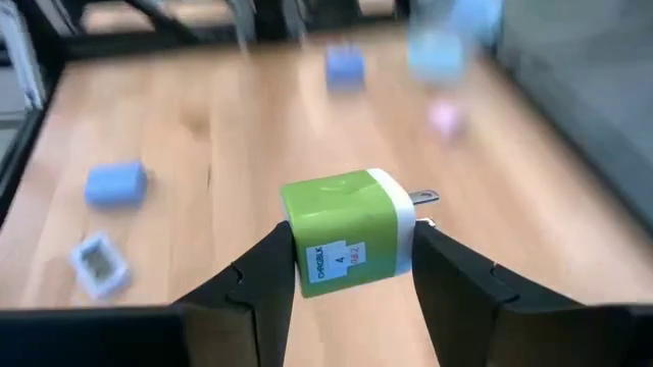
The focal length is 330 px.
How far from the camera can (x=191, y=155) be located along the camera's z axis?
0.442m

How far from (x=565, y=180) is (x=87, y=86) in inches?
28.21

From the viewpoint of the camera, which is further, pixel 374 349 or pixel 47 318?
pixel 374 349

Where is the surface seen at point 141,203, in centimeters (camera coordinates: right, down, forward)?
(-22.0, 2.5, 39.5)

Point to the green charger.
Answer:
(352, 238)

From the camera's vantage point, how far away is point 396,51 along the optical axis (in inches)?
23.60

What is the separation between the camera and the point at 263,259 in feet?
0.254

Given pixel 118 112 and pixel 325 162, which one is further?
pixel 118 112

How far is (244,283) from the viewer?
0.216 feet

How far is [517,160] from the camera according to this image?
0.450 meters

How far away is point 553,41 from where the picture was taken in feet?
1.612

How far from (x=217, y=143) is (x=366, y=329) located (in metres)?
0.304

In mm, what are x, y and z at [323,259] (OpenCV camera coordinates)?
(0, 23, 98)

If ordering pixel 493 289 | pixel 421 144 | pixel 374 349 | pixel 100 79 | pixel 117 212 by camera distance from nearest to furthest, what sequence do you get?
pixel 493 289 → pixel 374 349 → pixel 117 212 → pixel 421 144 → pixel 100 79

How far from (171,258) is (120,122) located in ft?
0.799

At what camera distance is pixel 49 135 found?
1.505 ft

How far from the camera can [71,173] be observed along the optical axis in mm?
419

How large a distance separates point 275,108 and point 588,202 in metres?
0.435
